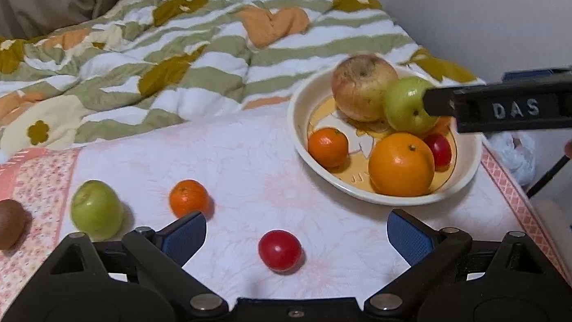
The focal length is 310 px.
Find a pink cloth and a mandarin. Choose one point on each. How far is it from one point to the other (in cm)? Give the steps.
Pink cloth: pixel (249, 163), depth ≈ 29.4 cm
Mandarin: pixel (328, 146), depth ≈ 26.1 cm
Offset in the image plane ≈ 7.5 cm
Depth offset = 29.4 - 26.1 = 3.3 cm
Total distance = √(offset in the image plane² + depth offset²) = √(7.5² + 3.3²) = 8.2 cm
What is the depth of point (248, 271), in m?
0.221
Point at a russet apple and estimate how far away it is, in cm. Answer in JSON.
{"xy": [361, 93], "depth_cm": 28.3}
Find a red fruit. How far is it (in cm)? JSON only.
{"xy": [279, 249], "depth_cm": 21.1}
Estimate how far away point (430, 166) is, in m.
0.233
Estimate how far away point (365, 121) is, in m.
0.306
